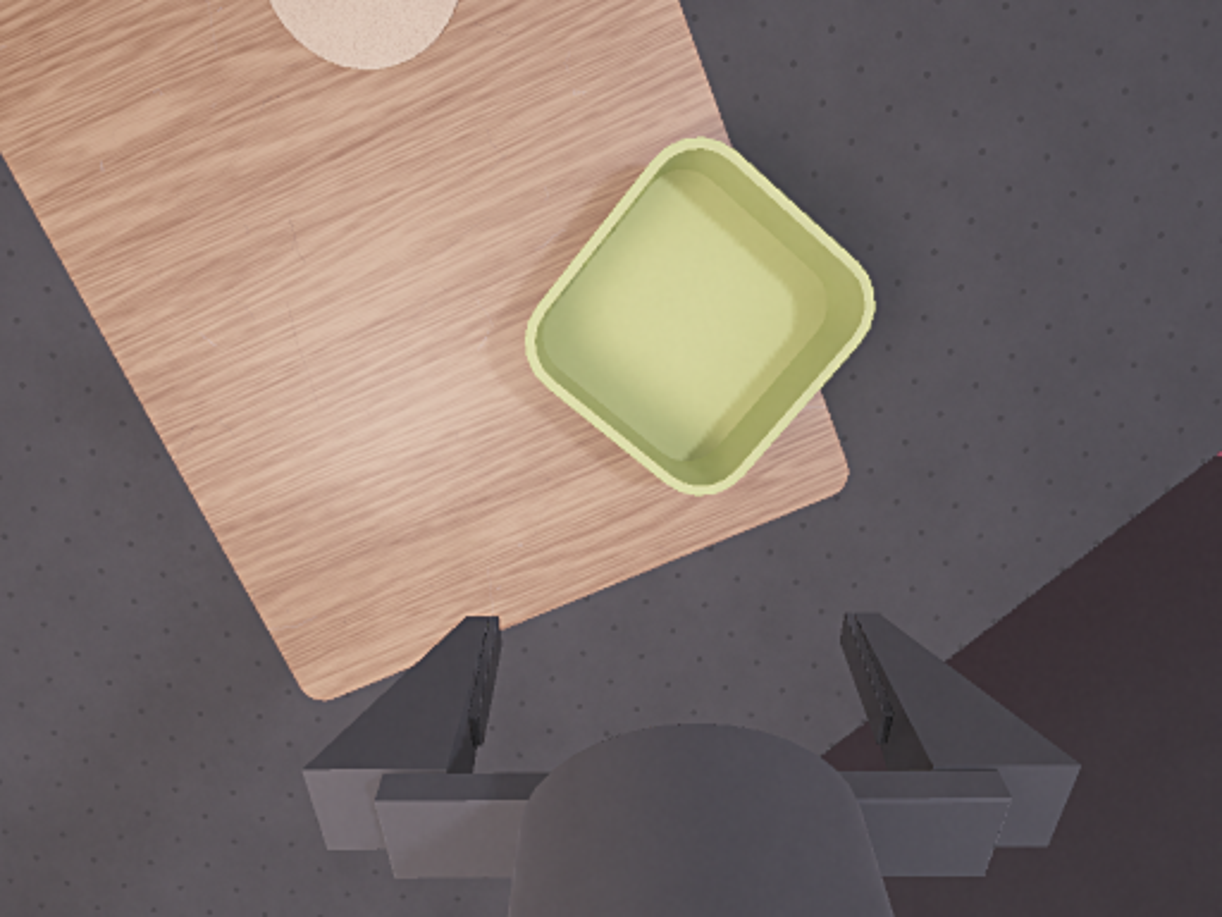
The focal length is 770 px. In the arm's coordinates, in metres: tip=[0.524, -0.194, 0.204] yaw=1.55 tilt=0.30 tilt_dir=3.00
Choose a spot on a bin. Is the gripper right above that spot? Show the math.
Bin: pixel (700, 318)
Where the gripper would land: (626, 440)
Offset right in the image ≈ 0.046 m
Offset up in the image ≈ 0.058 m
Image right, in the arm's axes = (cos(yaw), sin(yaw)) = (cos(1.55), sin(1.55)) = (0.021, 1.000)
Image up, in the arm's axes = (-sin(yaw), cos(yaw)) = (-1.000, 0.021)
Move = offset right · image right + offset up · image up = 0.046 · (0.021, 1.000) + 0.058 · (-1.000, 0.021) = (-0.057, 0.047) m
New position = tip + move = (0.524, -0.194) + (-0.057, 0.047) = (0.467, -0.147) m
Length of the move = √((-0.057)² + 0.047²) = 0.074 m
Lined up (within 0.02 m)? 0.074 ≥ 0.02, so no
